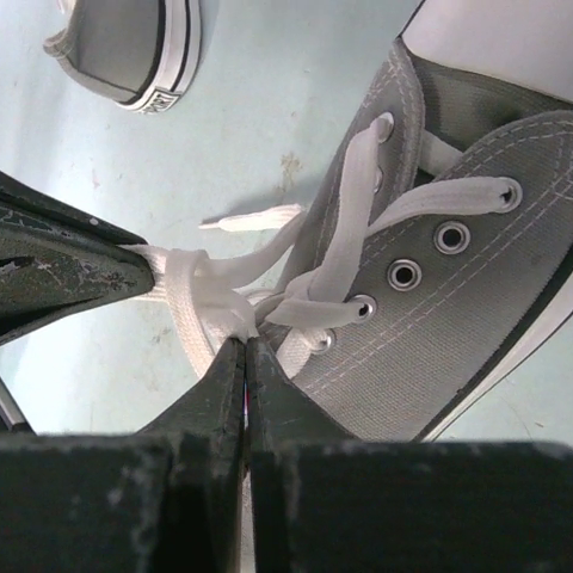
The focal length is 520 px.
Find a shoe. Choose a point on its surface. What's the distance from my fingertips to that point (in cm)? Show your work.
Where the fingertips would meet: pixel (244, 349), depth ~ 14.9 cm
Shoe: pixel (124, 48), depth ~ 25.5 cm
Ahead = object depth - fingertip depth = 25.5 - 14.9 = 10.6 cm
Right of the fingertips ~ -6.0 cm
Down from the fingertips ~ -13.7 cm
Total distance = sqrt(ahead**2 + right**2 + down**2) = sqrt(10.6**2 + (-6.0)**2 + (-13.7)**2) = 18.3 cm
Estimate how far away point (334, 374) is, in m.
0.163
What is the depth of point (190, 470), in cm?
4.0
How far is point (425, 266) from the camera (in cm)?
14.7
